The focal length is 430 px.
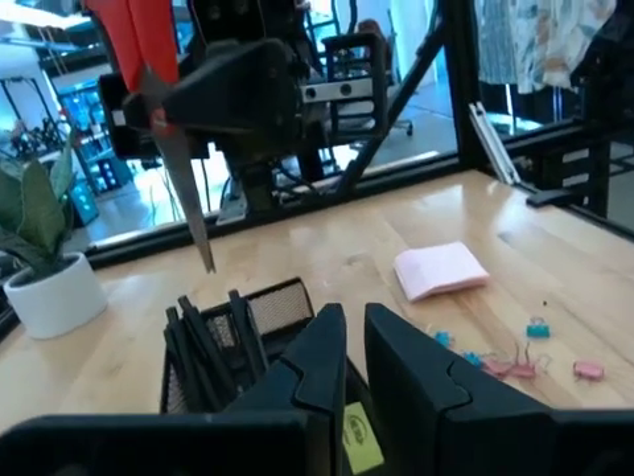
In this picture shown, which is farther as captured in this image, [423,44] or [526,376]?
[423,44]

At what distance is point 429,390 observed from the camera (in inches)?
2.50

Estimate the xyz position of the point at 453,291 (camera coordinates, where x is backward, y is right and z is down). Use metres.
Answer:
(-0.410, 0.130, 0.051)

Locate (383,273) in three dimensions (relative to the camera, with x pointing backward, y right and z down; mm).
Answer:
(-477, 74, 39)

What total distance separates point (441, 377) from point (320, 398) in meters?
0.020

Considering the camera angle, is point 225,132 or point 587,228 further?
point 587,228

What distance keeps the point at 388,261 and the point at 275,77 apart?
0.311 meters

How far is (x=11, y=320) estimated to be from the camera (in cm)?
57.7

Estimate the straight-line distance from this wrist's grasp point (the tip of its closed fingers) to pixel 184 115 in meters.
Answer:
0.128

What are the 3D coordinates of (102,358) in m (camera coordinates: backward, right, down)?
(-0.448, -0.229, 0.129)

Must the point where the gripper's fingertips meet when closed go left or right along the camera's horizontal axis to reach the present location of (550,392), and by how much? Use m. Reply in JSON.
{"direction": "right", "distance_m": 0.143}

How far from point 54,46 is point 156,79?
550.9 cm

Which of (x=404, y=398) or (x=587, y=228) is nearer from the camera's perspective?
(x=404, y=398)

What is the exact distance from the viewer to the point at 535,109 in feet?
12.099

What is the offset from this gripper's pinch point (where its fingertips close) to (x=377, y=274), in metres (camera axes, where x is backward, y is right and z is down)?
(-0.369, 0.058, 0.020)

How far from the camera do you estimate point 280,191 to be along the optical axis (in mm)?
746

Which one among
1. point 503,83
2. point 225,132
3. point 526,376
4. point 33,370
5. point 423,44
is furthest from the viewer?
point 503,83

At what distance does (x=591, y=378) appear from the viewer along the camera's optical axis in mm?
279

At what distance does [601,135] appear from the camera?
730mm

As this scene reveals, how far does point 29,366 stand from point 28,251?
0.442 feet

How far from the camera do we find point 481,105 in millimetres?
692

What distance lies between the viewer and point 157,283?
0.606m

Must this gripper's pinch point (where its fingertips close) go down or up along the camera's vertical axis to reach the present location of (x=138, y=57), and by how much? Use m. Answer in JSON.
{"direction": "up", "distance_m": 0.098}

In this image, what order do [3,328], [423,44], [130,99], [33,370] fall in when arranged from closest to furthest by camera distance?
[130,99] < [33,370] < [3,328] < [423,44]

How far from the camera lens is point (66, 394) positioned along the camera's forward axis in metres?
0.404

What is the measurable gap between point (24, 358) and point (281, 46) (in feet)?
1.586

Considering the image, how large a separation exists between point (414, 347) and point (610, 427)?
0.145ft
